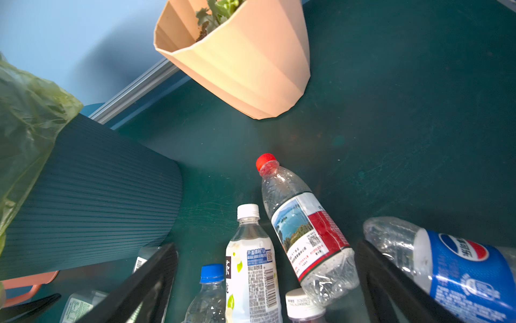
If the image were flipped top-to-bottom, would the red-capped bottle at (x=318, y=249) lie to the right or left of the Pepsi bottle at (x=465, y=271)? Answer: left
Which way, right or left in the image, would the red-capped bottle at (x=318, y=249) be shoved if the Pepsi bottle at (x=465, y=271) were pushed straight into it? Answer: left
